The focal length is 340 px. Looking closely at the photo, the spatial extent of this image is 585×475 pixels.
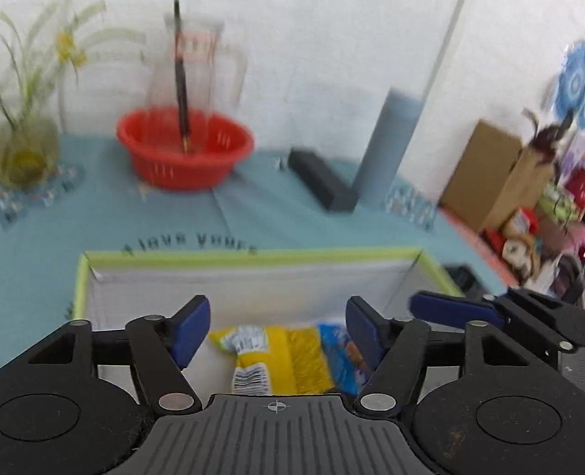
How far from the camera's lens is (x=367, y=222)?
504mm

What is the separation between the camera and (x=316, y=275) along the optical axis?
0.270m

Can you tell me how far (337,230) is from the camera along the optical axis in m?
0.461

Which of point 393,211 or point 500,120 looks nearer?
point 393,211

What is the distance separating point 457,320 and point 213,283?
16.2 cm

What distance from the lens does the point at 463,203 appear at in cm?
80.6

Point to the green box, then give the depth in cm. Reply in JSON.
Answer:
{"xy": [431, 266], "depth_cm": 29.1}

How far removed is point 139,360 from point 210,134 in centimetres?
47.9

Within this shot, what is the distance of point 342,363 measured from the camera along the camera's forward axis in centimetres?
25.9

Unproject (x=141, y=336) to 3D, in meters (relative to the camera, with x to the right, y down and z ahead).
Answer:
(-0.042, 0.028, 0.086)

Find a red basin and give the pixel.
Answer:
(184, 148)

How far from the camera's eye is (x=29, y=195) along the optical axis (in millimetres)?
325

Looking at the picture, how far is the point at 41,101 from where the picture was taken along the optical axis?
309 millimetres

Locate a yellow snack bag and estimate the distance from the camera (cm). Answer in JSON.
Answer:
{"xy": [274, 359], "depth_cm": 22.6}

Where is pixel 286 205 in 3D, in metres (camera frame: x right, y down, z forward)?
(-0.008, -0.044, 0.472)

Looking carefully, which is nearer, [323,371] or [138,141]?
[323,371]

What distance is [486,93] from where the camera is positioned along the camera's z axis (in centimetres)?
68.9

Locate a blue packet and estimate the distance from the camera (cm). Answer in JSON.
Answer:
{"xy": [341, 359], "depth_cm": 26.2}

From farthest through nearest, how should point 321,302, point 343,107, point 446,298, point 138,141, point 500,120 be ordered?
point 500,120, point 343,107, point 138,141, point 321,302, point 446,298

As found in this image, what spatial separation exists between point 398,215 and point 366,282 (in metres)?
0.286

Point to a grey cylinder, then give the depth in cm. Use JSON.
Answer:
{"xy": [389, 150], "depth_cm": 49.6}

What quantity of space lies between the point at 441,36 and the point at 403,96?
10.17 inches
